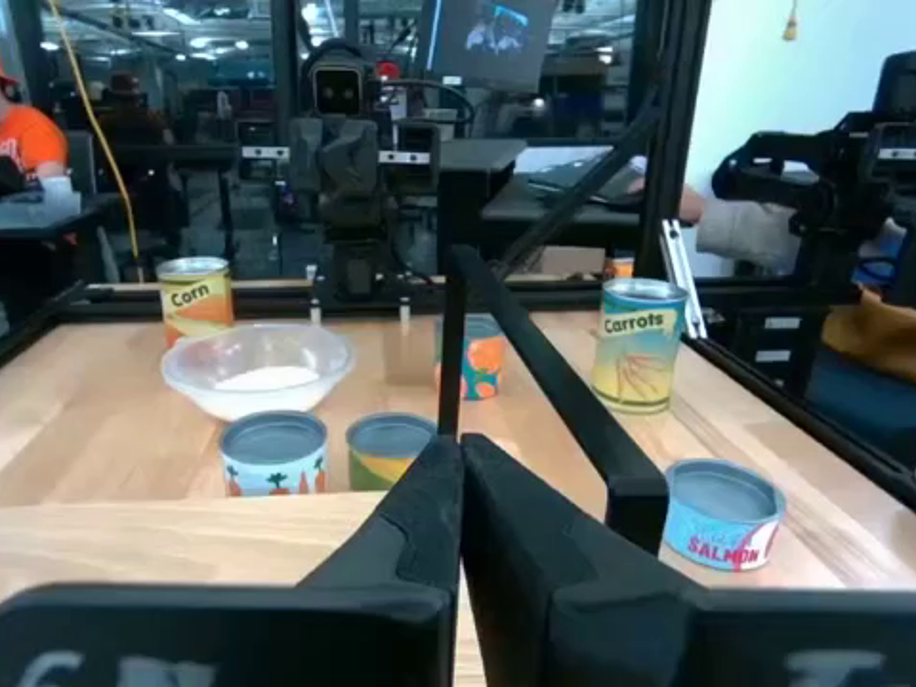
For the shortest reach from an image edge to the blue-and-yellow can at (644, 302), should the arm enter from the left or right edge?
Right

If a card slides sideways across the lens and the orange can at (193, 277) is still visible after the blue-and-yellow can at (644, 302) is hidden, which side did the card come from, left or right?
Right

